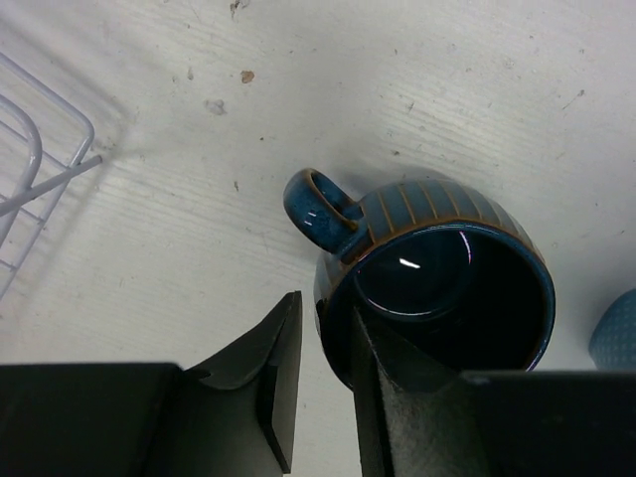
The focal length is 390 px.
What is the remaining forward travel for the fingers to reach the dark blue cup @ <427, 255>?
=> Roughly 1 inch.
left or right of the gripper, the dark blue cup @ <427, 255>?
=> The answer is right.
